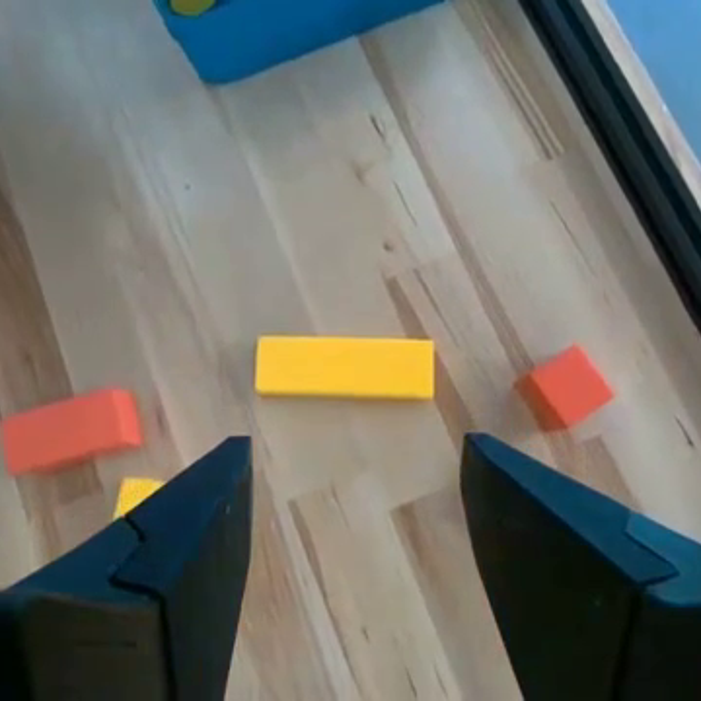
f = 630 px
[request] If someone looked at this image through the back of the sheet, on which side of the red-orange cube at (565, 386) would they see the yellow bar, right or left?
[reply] right
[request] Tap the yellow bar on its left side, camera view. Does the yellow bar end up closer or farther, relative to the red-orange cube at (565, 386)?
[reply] closer
